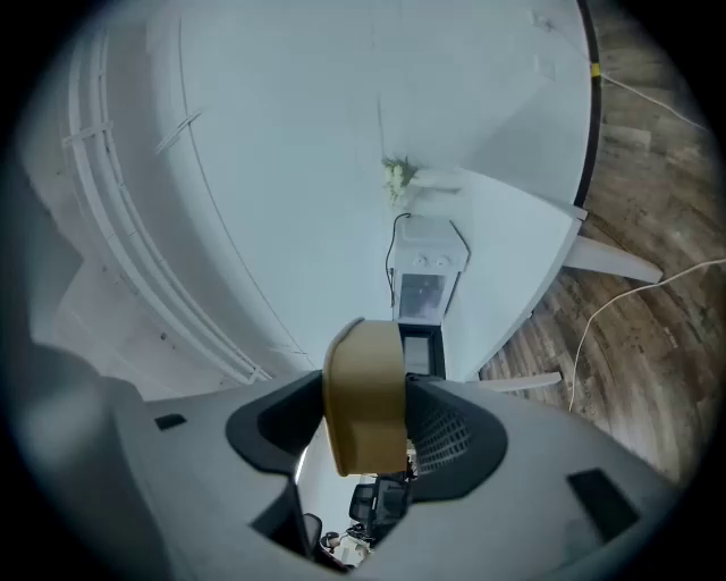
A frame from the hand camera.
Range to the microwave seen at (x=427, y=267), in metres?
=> The microwave seen at (x=427, y=267) sits about 0.650 m away.
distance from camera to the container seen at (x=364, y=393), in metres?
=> 0.100 m.
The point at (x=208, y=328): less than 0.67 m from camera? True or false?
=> false
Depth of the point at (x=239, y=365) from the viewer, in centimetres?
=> Close to 210.7 cm.
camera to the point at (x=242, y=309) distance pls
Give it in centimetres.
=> Around 195.6 cm.
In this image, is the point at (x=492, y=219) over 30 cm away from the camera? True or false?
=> true
